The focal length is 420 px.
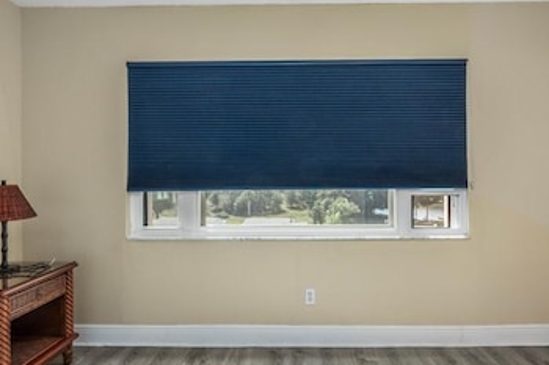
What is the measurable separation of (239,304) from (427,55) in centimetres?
229

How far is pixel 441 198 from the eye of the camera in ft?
10.2

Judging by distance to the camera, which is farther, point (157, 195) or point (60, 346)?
point (157, 195)

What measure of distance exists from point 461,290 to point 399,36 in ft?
6.28

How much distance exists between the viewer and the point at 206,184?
121 inches

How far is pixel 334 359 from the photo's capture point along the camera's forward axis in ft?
9.39

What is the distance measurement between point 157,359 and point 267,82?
2071mm

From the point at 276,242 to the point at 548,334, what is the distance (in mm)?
2083

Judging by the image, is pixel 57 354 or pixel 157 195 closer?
pixel 57 354

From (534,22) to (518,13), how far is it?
134 millimetres

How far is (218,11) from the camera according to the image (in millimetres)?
3079

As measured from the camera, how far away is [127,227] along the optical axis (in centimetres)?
319

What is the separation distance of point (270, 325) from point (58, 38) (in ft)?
8.61

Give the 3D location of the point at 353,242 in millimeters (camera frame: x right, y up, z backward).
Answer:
(591, -434, -3055)

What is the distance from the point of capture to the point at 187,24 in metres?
3.11

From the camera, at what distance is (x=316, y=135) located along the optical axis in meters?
3.00

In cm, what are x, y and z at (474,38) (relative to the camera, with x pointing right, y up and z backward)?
(147, 106, -295)

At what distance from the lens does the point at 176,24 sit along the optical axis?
312 centimetres

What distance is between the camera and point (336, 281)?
3.07 metres

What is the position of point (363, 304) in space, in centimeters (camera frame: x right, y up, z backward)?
(66, -89, -305)
